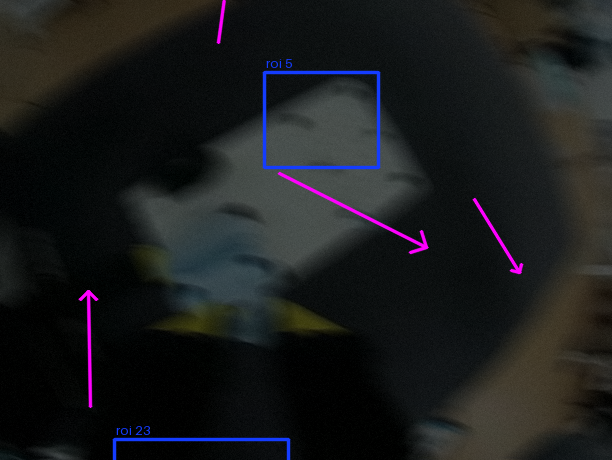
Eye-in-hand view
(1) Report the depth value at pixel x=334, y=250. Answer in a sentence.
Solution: Pixel x=334, y=250 sits about 33.3 cm away.
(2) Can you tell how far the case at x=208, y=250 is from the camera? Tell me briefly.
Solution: Roughly 13.2 cm from the viewpoint.
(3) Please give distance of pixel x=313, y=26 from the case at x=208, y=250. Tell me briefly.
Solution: Roughly 35.1 cm.
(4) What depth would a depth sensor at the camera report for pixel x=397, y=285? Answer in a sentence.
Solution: It's 35.0 cm away.
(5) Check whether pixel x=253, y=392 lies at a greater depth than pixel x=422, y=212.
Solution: no
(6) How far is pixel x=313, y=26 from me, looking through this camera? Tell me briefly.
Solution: Maybe 33.7 cm.
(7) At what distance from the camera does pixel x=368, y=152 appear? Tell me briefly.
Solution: Approximately 33.9 cm.
